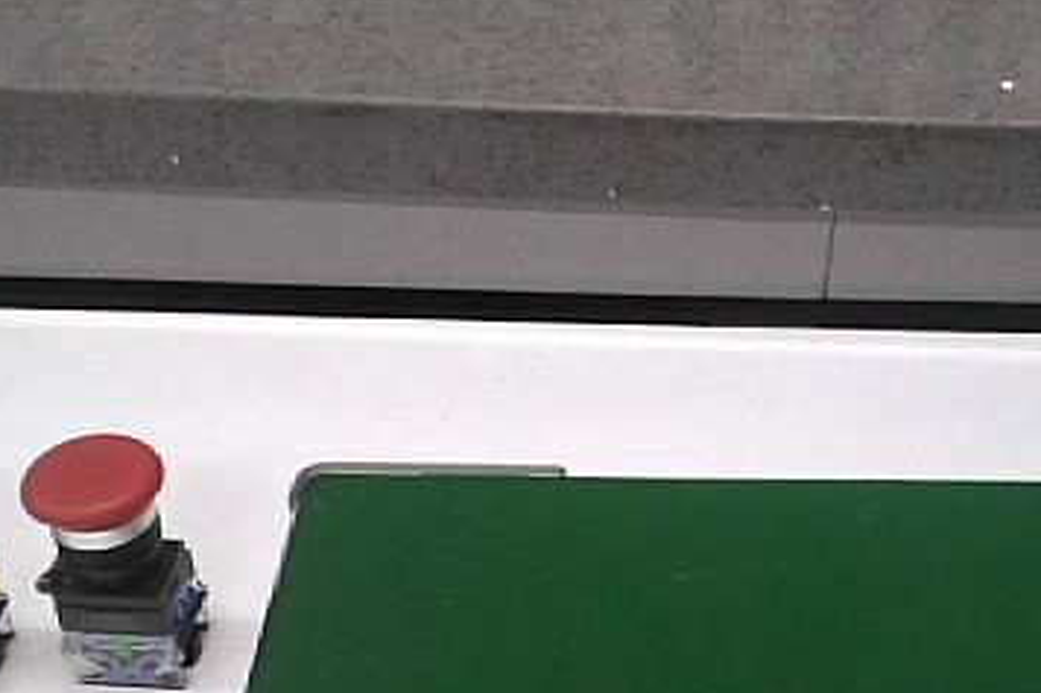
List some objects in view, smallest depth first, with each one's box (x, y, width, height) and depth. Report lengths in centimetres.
1. red push button: [20, 433, 144, 99]; 40.4 cm
2. black plastic part: [56, 518, 117, 76]; 41.8 cm
3. black plastic part: [38, 541, 155, 94]; 42.3 cm

